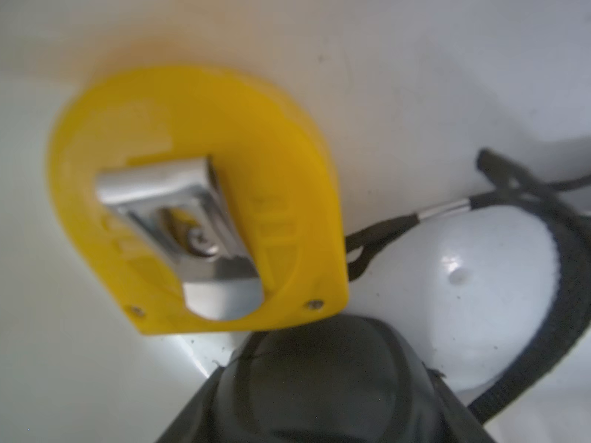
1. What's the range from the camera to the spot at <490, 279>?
about 6.1 cm
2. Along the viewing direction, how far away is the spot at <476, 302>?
about 6.6 cm
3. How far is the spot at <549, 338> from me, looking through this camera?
about 6.5 cm
